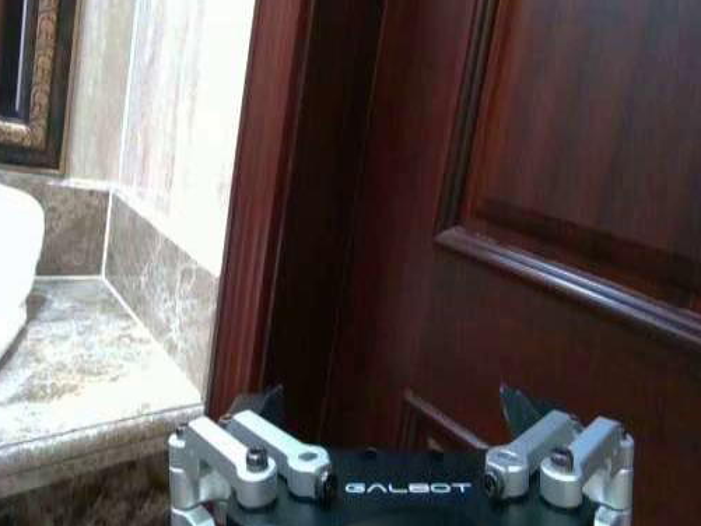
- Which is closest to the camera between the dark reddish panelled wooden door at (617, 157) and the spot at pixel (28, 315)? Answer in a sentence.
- Of the dark reddish panelled wooden door at (617, 157) and the spot at pixel (28, 315), the camera is closer to the dark reddish panelled wooden door at (617, 157).
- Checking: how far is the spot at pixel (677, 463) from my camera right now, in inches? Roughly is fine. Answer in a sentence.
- The camera sees the spot at pixel (677, 463) at a depth of 12 inches.
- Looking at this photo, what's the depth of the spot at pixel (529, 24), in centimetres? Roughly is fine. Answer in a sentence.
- The spot at pixel (529, 24) lies at roughly 39 centimetres from the camera.
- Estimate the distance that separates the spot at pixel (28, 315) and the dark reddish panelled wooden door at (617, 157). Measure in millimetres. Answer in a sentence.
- The 3D distance between the spot at pixel (28, 315) and the dark reddish panelled wooden door at (617, 157) comes to 698 millimetres.
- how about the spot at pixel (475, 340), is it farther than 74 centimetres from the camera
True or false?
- False
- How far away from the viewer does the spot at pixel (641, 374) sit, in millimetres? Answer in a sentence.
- Along the camera's viewing axis, the spot at pixel (641, 374) is 321 millimetres out.
